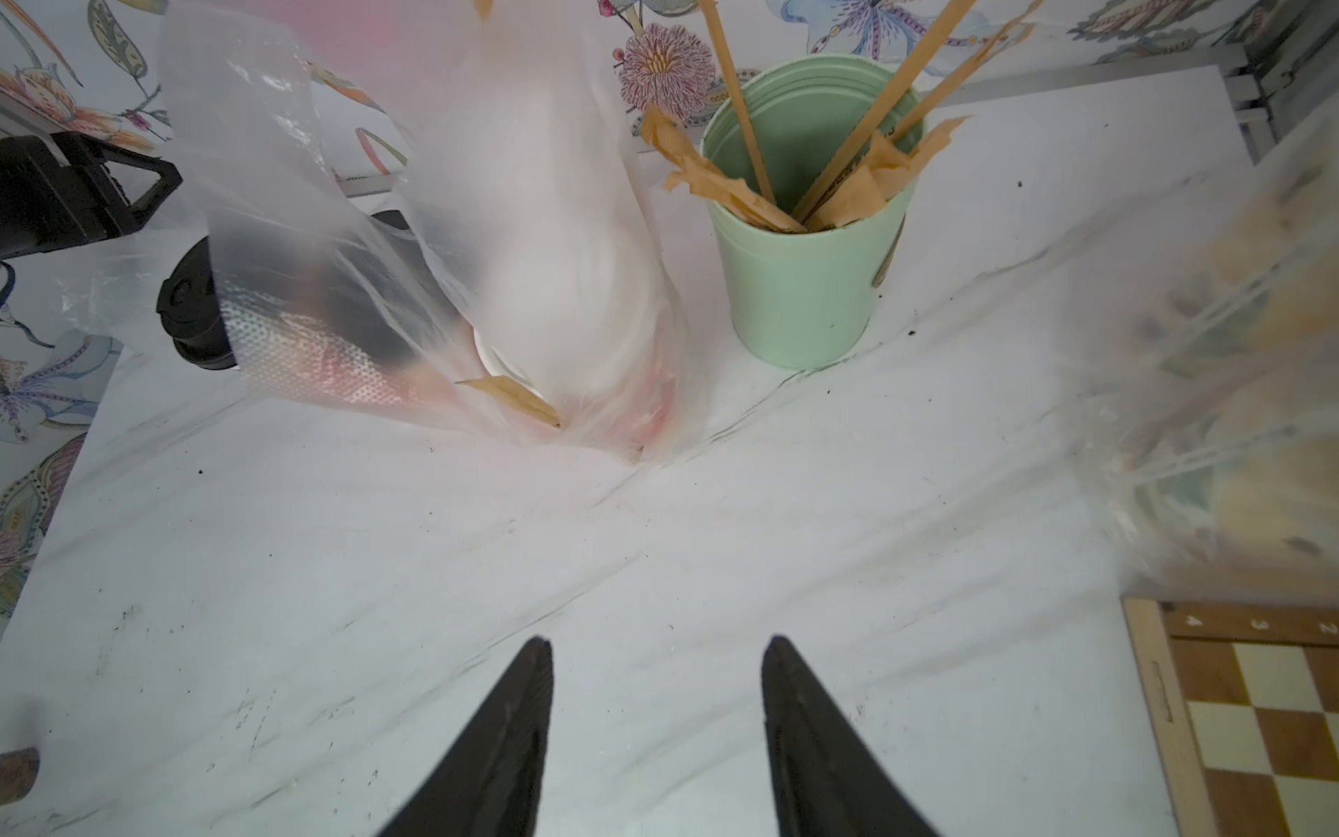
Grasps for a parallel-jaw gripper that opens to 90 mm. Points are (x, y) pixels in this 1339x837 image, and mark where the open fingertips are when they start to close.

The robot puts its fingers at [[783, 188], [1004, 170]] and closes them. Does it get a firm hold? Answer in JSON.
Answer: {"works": true}

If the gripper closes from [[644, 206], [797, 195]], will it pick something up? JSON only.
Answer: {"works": false, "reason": "blocked"}

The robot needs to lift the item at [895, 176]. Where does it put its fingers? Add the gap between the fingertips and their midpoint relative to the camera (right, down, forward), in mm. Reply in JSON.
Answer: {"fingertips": [[851, 118], [875, 309]], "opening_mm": 86, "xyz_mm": [84, -73, 188]}

